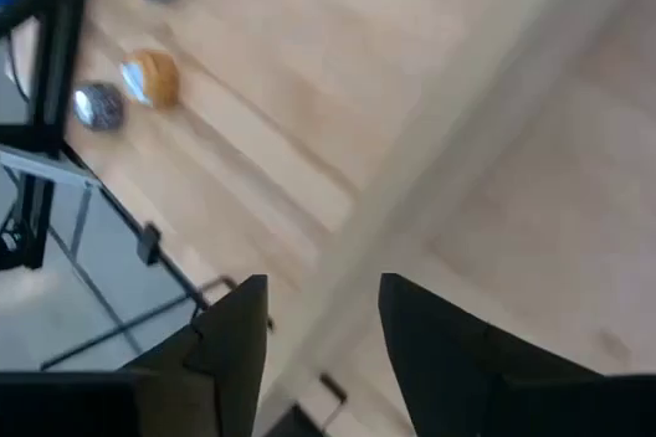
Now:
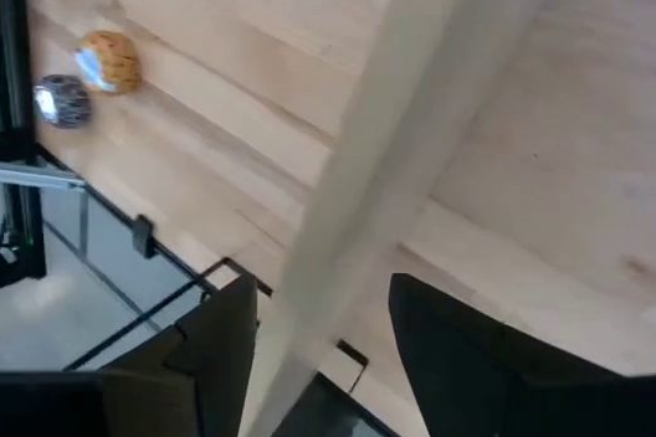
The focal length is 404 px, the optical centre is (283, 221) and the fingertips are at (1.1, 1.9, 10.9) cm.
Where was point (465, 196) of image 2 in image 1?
[459, 251]
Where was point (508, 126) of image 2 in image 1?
[508, 192]
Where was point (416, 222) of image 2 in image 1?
[413, 269]
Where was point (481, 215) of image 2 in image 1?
[473, 270]
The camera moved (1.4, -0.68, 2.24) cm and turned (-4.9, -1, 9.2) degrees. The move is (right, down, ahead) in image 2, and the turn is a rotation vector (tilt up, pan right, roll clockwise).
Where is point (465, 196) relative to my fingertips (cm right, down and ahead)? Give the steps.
In image 1: (459, 251)
Lens distortion: small
With the camera's turn undone = (459, 251) rotated by (4.9, 1, -9.2) degrees = (467, 187)
Shift in y = 187 - 196 = -9 px, too small to triangulate
Depth ~ 27.1 cm
Right of the camera = (x - centre x) * depth / focal length = (465 - 283) * 27.1 / 404 = 12.2 cm
Down from the camera = (y - centre y) * depth / focal length = (196 - 221) * 27.1 / 404 = -1.7 cm
Offset = (right, down, depth) - fingertips = (12.2, -1.7, 27.1) - (1.1, 1.9, 10.9) = (11.1, -3.6, 16.2) cm
Would closing now pinch that exact spot? no
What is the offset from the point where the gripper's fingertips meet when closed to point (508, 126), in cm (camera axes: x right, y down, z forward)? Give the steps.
In image 1: (508, 192)
Lens distortion: small
With the camera's turn undone = (508, 192) rotated by (4.9, 1, -9.2) degrees = (510, 119)
Shift in y = 119 - 126 = -7 px, too small to triangulate
Depth ~ 24.1 cm
Right of the camera ~ 13.6 cm
Down from the camera ~ -5.7 cm
Offset = (right, down, depth) - fingertips = (13.6, -5.7, 24.1) - (1.1, 1.9, 10.9) = (12.5, -7.6, 13.2) cm
Would closing now pinch that exact spot? no
